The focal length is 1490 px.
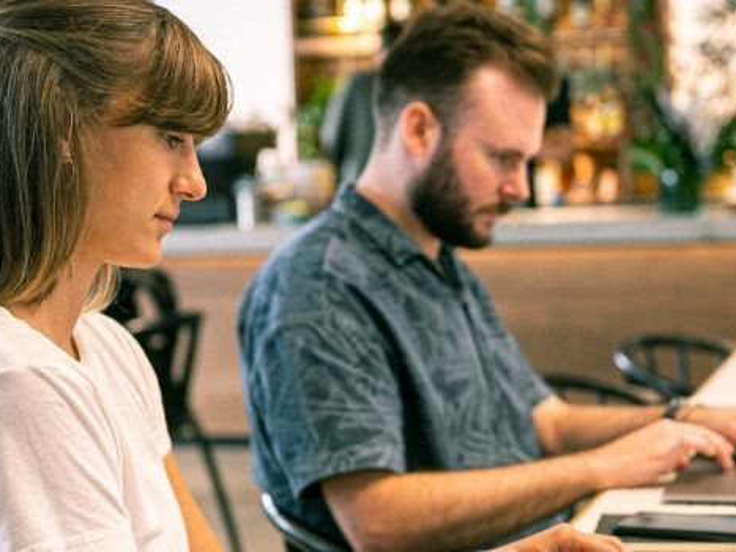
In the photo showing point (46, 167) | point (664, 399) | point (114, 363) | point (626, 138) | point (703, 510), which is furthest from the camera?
point (626, 138)

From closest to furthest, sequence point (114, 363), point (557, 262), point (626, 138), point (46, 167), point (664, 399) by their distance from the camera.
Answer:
point (46, 167)
point (114, 363)
point (664, 399)
point (557, 262)
point (626, 138)

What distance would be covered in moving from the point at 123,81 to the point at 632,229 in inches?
166

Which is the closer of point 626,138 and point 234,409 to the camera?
point 234,409

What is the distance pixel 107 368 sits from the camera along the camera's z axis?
1578mm

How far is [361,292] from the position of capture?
2.20 m

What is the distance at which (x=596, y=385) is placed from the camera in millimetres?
3262

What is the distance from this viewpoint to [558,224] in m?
5.55

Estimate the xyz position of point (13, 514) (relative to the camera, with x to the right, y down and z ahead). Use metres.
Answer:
(-0.29, 0.20, 1.23)

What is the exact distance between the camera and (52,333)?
1.46 metres

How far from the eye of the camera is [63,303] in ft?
4.80

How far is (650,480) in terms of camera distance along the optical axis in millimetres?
2112

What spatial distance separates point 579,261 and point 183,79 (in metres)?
4.24

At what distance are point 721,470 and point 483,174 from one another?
600 millimetres

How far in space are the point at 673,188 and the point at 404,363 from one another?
339 cm

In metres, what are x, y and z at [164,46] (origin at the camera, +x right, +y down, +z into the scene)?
(-0.19, -0.22, 1.42)

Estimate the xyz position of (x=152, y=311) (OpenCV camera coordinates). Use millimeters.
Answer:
(-893, 147, 6204)

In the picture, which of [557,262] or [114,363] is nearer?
[114,363]

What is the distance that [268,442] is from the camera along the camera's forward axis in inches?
88.0

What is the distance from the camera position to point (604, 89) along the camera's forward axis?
6619mm

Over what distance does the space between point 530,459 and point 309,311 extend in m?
0.55

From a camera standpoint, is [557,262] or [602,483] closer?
[602,483]

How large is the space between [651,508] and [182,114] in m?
0.90
